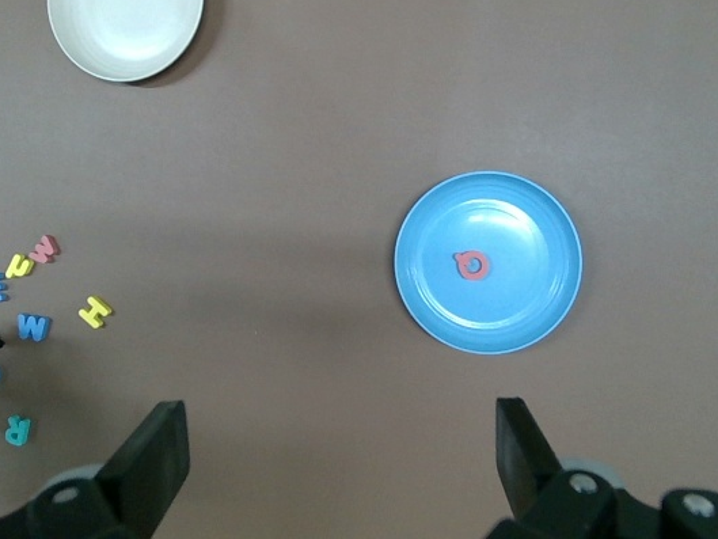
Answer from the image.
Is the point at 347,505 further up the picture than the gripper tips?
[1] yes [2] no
2
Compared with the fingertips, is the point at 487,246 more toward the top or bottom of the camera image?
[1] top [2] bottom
1
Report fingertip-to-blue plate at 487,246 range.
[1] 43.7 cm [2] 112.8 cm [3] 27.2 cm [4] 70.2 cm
1
